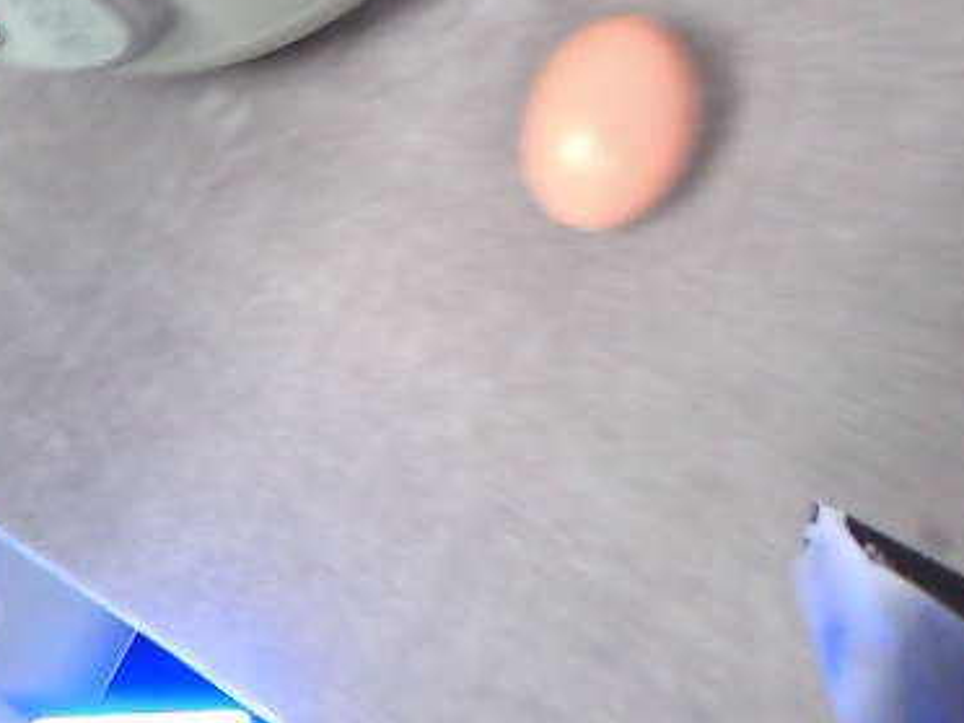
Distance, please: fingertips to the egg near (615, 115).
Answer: 192 millimetres
